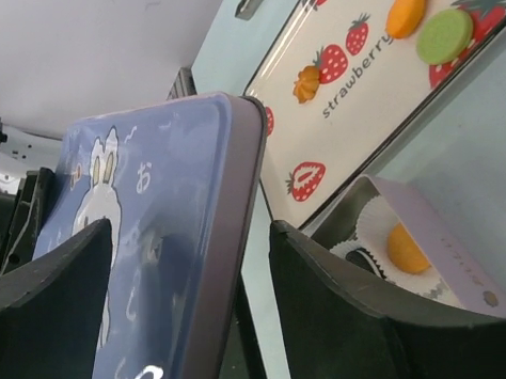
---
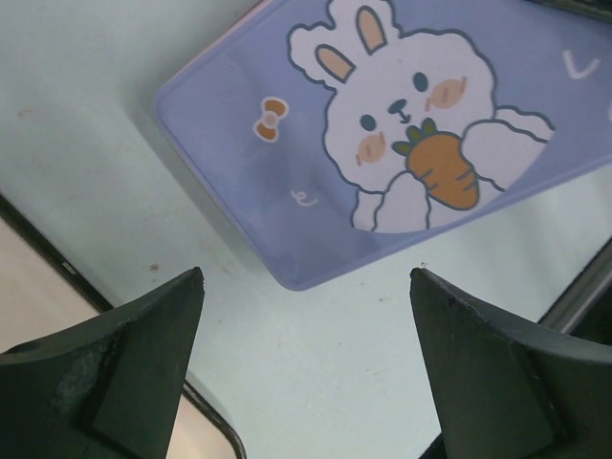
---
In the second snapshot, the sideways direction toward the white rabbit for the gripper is right.
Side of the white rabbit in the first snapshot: left.
